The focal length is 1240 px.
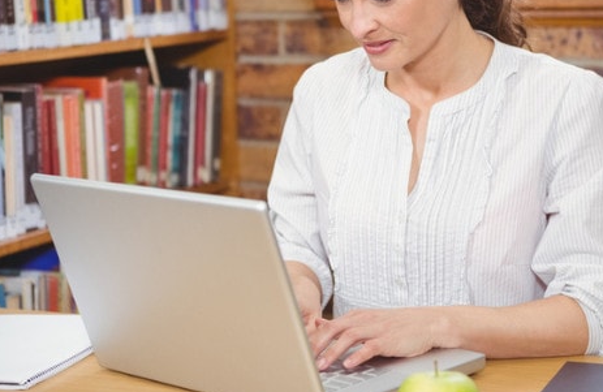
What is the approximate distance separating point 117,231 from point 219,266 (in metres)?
0.14

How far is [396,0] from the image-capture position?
1691 mm

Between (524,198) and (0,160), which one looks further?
(0,160)

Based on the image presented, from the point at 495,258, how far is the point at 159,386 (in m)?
0.56

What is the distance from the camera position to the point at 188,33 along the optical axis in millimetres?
2901

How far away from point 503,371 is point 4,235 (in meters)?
1.30

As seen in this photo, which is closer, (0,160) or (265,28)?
(0,160)

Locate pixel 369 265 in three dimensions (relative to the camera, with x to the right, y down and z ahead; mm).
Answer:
(99, 101, 1815)

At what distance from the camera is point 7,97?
2483 mm

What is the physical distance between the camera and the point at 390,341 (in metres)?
1.41

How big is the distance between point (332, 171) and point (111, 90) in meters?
1.01

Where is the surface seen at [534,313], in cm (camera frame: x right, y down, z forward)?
(29, 15, 153)

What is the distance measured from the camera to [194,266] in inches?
48.1

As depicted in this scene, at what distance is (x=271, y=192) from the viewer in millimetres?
1956

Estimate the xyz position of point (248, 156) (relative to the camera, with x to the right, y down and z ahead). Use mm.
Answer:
(-133, -97, 3078)

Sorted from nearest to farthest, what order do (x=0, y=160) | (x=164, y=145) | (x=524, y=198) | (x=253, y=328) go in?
(x=253, y=328), (x=524, y=198), (x=0, y=160), (x=164, y=145)

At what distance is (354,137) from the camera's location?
184 centimetres

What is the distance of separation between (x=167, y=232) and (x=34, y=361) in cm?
36

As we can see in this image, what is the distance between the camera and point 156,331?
4.42ft

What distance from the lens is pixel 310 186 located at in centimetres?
192

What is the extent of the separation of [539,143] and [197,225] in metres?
0.68

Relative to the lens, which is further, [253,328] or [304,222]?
[304,222]

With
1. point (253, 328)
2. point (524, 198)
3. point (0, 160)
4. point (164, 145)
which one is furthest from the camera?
point (164, 145)
